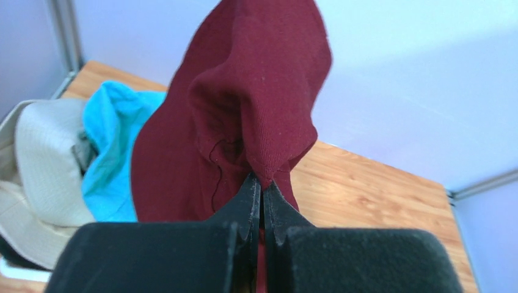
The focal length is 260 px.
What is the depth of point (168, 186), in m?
0.18
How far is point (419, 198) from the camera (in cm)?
80.7
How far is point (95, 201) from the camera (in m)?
0.34
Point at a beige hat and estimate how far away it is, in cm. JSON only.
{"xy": [46, 149], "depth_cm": 32.2}
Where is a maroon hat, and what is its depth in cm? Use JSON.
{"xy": [229, 128], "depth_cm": 14.8}
